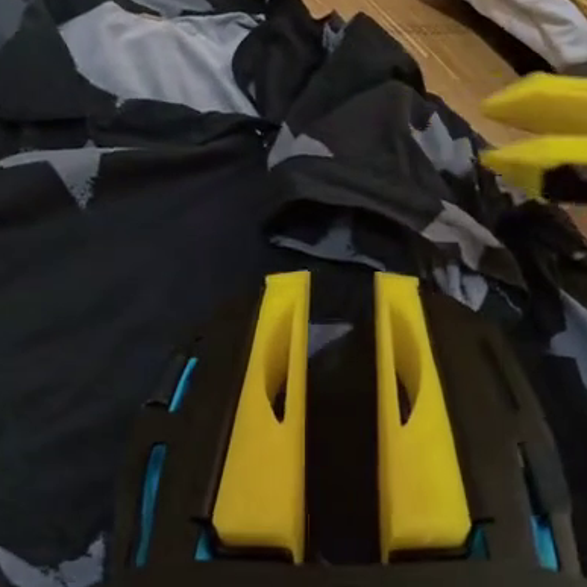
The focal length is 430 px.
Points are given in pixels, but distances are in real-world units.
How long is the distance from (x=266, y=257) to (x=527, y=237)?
0.643 feet

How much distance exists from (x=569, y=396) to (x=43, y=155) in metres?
0.36

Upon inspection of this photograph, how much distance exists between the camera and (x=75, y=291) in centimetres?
21.3

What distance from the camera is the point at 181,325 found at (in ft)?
0.72

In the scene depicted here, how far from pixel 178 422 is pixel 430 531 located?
1.99 inches

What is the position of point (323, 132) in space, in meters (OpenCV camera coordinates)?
(0.017, -0.101, 0.257)

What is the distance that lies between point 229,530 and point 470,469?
0.139ft

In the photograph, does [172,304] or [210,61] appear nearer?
[172,304]

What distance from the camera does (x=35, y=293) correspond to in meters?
0.20

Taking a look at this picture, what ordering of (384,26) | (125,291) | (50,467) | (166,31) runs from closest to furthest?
(50,467)
(125,291)
(166,31)
(384,26)

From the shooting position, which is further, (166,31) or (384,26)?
(384,26)

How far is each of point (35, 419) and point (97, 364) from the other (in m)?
0.04

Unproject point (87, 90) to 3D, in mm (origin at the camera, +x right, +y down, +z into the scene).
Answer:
(-141, -131, 250)

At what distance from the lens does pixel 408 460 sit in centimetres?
7.1

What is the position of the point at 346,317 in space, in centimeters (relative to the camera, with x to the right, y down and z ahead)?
(3.0, 1.4, 23.8)

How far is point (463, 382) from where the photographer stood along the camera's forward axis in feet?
0.27

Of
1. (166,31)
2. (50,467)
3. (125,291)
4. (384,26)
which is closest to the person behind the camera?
(50,467)

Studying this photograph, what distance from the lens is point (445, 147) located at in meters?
0.27

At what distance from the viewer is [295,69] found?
0.30m

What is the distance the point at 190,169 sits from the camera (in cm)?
24.6

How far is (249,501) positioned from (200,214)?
19.7 cm

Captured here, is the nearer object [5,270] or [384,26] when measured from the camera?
[5,270]

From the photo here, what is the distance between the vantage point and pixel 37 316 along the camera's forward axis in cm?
20.1
